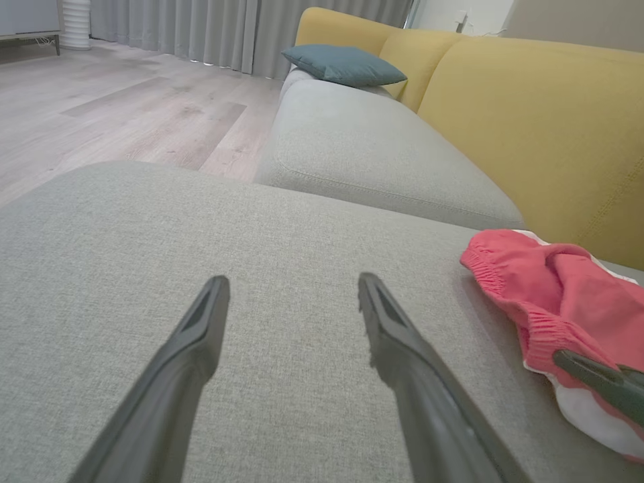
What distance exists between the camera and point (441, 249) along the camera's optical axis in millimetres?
383

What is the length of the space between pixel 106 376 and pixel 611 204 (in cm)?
78.4

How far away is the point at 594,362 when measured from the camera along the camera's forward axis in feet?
0.653

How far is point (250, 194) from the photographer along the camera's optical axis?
401 millimetres

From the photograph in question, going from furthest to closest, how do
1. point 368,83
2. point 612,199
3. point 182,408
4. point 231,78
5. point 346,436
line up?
point 231,78 → point 368,83 → point 612,199 → point 346,436 → point 182,408

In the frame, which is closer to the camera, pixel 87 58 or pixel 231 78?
pixel 87 58

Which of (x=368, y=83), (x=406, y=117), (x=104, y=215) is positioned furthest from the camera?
(x=368, y=83)

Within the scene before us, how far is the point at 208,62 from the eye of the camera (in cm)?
330.2

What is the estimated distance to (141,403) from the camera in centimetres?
5.7

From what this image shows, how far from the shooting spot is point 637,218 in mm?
605

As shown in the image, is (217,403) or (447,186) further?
(447,186)

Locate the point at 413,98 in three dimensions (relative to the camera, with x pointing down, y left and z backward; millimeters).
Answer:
(-689, -437, -1644)

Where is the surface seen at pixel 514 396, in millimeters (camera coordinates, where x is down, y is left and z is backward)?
(108, -134, -232)

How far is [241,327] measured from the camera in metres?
0.220

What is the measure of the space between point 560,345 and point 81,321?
304mm

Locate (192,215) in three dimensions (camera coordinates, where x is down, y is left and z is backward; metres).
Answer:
(-0.027, 0.131, -0.323)

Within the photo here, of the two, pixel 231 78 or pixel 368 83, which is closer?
pixel 368 83

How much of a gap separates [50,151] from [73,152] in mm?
72

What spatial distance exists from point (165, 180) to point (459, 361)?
36.0cm

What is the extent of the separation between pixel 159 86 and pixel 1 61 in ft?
3.121

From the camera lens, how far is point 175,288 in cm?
23.4

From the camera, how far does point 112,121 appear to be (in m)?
1.434

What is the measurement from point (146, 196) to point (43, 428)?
24.8 centimetres
